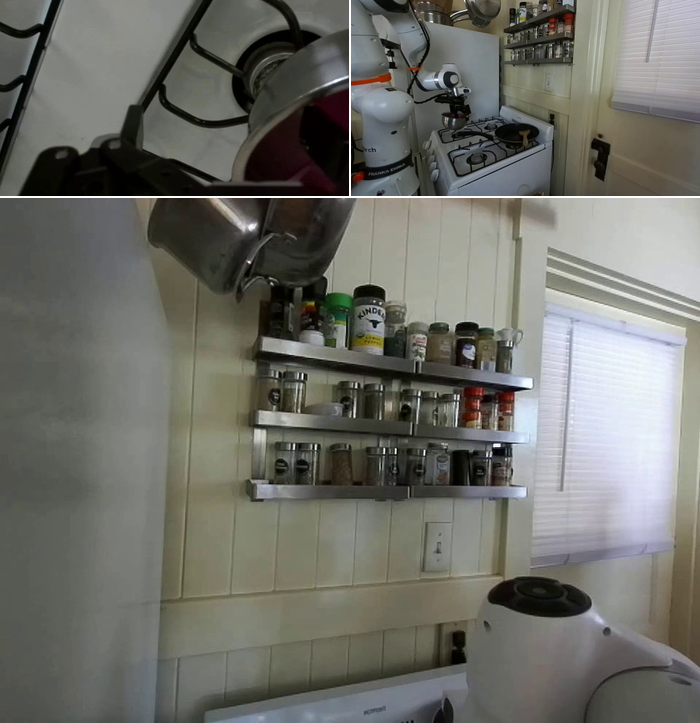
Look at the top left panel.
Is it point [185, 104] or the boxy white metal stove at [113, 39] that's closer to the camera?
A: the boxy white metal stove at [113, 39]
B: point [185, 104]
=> A
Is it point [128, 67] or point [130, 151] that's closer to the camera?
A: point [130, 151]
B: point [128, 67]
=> A
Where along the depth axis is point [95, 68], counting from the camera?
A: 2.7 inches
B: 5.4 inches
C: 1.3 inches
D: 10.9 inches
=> D
